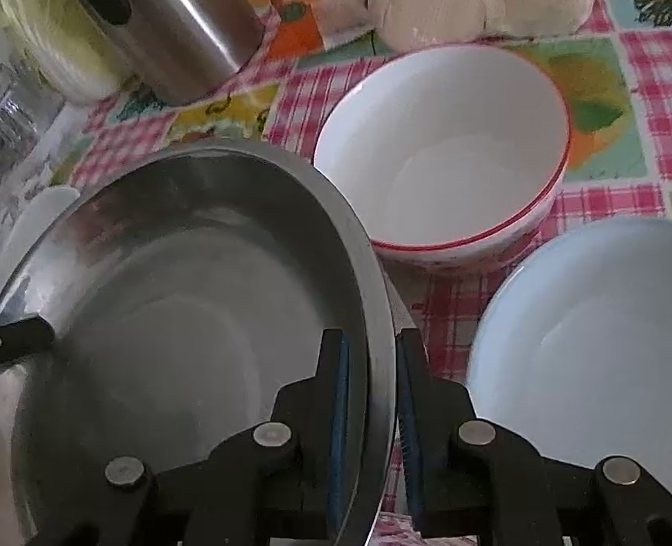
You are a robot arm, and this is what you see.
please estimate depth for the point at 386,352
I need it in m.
0.119

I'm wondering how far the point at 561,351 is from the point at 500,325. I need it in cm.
3.2

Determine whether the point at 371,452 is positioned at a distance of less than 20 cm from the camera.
yes

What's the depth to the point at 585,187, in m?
0.211

